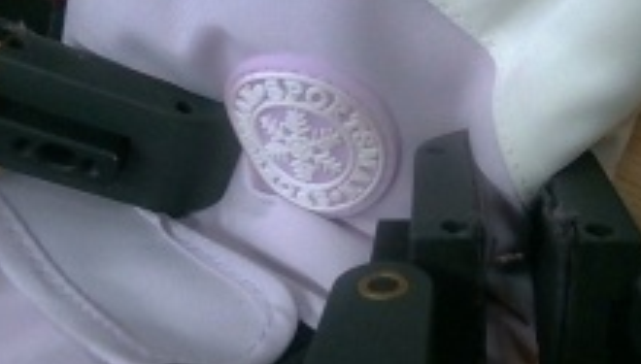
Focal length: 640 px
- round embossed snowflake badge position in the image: <304, 144>
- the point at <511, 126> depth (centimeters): 9.0
